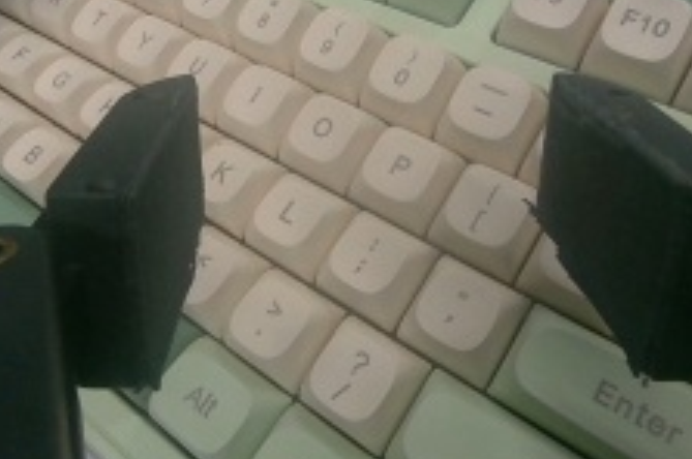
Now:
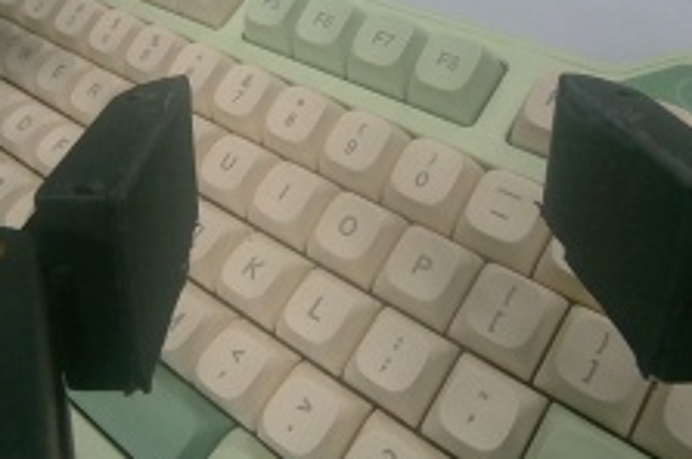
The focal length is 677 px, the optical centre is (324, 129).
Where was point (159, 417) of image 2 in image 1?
hidden
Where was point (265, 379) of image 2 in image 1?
[232, 285]
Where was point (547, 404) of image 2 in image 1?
[530, 305]
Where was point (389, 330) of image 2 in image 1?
[365, 233]
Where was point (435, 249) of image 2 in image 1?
[415, 150]
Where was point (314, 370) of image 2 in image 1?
[285, 276]
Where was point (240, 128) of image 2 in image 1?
[209, 32]
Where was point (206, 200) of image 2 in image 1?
hidden
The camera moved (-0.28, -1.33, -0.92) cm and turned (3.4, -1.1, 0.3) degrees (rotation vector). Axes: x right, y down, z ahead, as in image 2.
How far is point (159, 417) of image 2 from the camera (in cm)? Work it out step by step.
Same point in image 1: hidden, so can't triangulate
Depth by eye ≈ 14.0 cm
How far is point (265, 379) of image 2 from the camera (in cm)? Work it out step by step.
Same point in image 1: (232, 285)
Lens distortion: small
Without the rotation = (232, 285) rotated by (-3.4, 1.1, -0.3) degrees = (245, 328)
Shift in y = 328 − 379 = -51 px
Pixels from centre = 328 − 129 = 199 px
Depth = (focal length × move down − pixels from centre × move ahead) ÷ shift = (677 × (-1.33) − 199 × (-0.92)) ÷ (-51) = (-900.41 − (-183.08)) ÷ (-51) = -717.33 ÷ (-51) = 14.1 cm
